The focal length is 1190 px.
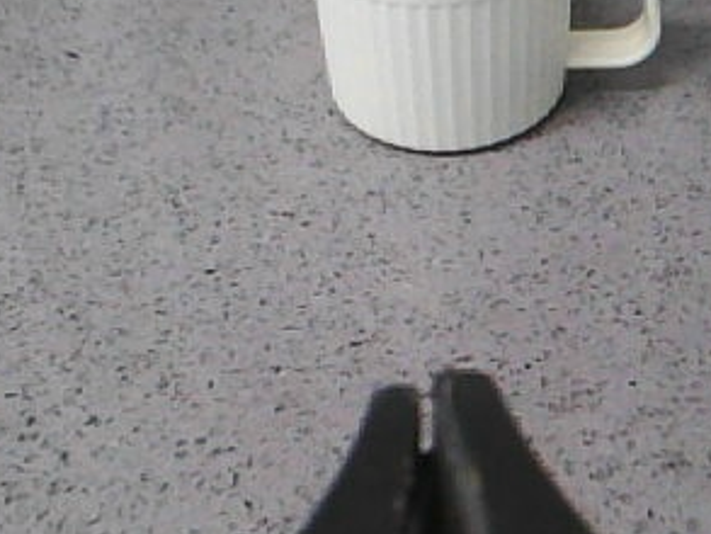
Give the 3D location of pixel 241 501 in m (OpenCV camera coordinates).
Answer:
(-0.025, 0.052, 0.277)

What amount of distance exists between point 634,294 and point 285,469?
10.1 cm

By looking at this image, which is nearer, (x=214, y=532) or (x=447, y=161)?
(x=214, y=532)

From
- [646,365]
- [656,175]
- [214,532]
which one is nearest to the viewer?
[214,532]

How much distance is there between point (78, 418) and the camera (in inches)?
11.74

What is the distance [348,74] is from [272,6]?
8.8 centimetres

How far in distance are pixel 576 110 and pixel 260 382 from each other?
13.8 cm

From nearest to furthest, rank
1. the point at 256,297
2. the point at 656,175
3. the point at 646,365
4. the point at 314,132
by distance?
1. the point at 646,365
2. the point at 256,297
3. the point at 656,175
4. the point at 314,132

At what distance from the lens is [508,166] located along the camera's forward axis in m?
0.353

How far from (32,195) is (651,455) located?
0.638ft

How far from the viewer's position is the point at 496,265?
0.323 m

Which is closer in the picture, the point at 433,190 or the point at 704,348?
the point at 704,348

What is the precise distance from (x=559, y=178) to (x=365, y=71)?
0.065 metres

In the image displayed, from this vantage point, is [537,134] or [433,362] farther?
[537,134]

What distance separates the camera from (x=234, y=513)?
0.902 feet

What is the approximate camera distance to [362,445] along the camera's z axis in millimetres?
101

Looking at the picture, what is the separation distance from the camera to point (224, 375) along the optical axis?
303 millimetres

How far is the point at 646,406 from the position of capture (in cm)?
28.4

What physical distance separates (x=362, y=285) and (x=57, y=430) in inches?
3.32

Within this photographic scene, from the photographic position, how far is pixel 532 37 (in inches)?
13.26

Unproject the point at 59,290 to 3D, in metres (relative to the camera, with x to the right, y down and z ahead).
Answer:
(-0.080, 0.006, 0.330)

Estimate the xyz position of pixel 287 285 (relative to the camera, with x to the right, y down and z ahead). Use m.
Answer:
(-0.018, 0.005, 0.324)

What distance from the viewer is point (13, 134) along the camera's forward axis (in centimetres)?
38.3
